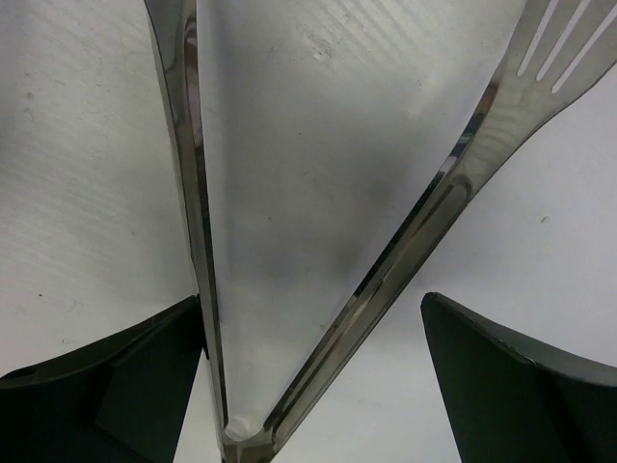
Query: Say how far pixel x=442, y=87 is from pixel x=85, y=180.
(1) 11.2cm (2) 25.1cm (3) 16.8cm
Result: (1) 11.2cm
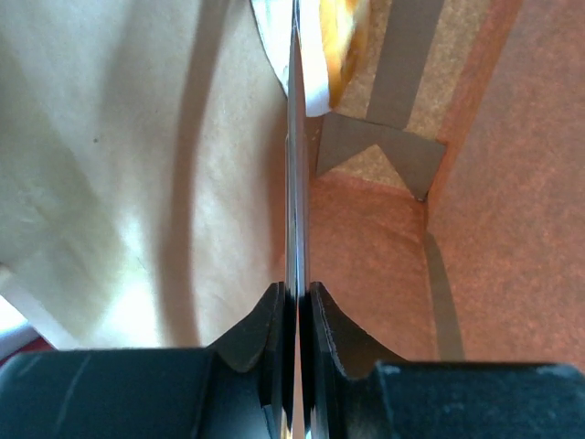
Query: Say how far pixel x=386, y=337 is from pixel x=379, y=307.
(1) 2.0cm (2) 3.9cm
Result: (1) 2.0cm
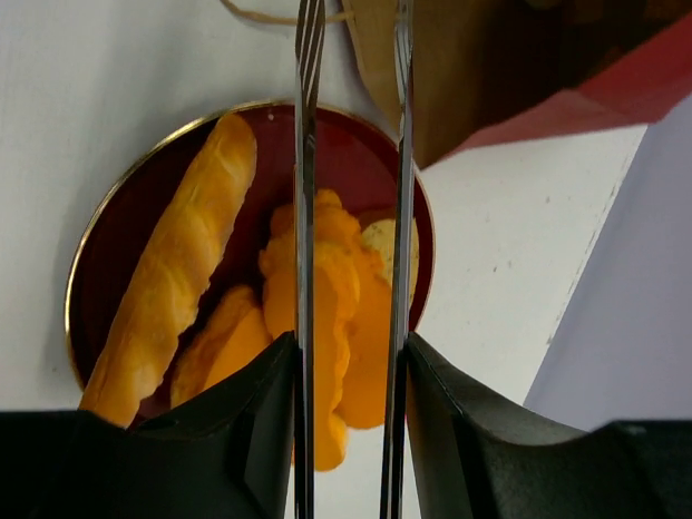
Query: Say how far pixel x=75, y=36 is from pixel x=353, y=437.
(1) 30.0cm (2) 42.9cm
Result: (2) 42.9cm
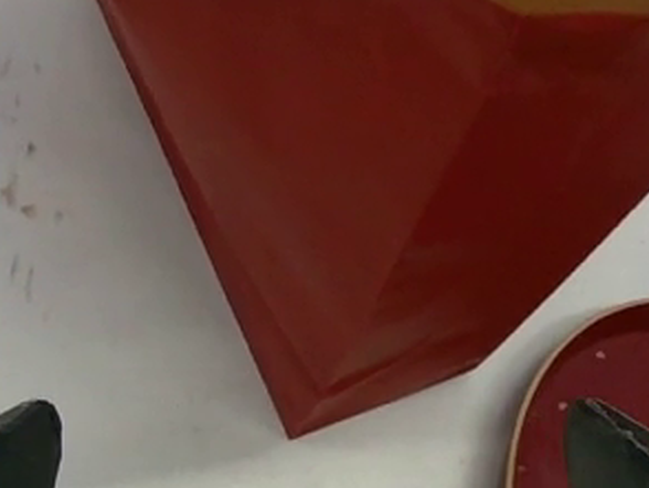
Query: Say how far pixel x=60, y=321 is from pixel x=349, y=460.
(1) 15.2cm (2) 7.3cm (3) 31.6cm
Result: (1) 15.2cm
